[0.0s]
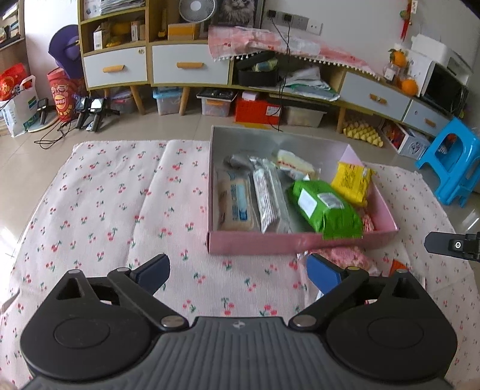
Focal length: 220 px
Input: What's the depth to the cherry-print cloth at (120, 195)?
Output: About 0.280 m.
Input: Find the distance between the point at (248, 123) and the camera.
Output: About 1.057 m.
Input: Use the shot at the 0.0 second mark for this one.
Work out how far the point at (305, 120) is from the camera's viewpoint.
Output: About 1.084 m.
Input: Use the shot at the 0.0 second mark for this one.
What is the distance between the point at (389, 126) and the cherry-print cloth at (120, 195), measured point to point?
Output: About 1.587 m.
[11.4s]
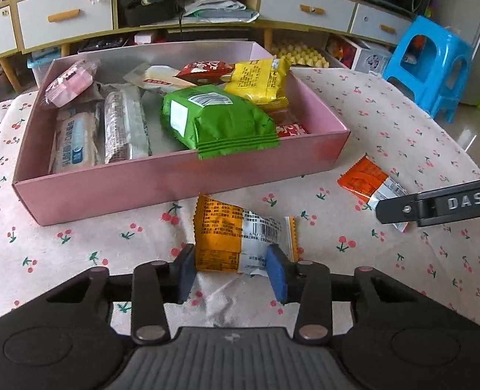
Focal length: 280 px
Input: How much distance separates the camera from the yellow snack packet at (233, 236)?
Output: About 0.150 m.
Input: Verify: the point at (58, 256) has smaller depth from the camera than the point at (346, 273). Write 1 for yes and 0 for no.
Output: 1
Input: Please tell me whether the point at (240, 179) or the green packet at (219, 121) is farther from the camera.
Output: The point at (240, 179).
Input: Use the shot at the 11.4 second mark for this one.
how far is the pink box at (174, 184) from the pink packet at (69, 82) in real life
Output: About 0.127 m.
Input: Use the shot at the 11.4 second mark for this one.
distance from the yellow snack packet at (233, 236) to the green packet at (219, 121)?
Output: About 0.070 m.
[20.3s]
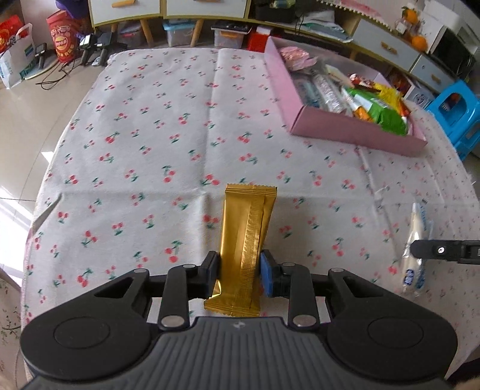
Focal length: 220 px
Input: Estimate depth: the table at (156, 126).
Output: About 0.228 m.
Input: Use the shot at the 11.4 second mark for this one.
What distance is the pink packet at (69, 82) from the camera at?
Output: About 0.178 m.
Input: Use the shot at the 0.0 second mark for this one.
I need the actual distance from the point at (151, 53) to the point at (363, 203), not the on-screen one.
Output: About 1.008 m.
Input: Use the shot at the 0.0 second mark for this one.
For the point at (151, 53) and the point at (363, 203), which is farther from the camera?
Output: The point at (151, 53).
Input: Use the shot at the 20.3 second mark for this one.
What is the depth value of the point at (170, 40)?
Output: About 0.854 m.
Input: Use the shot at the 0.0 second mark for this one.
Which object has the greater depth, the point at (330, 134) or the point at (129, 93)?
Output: The point at (330, 134).
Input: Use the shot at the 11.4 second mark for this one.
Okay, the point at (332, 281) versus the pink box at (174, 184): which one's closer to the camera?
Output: The point at (332, 281).
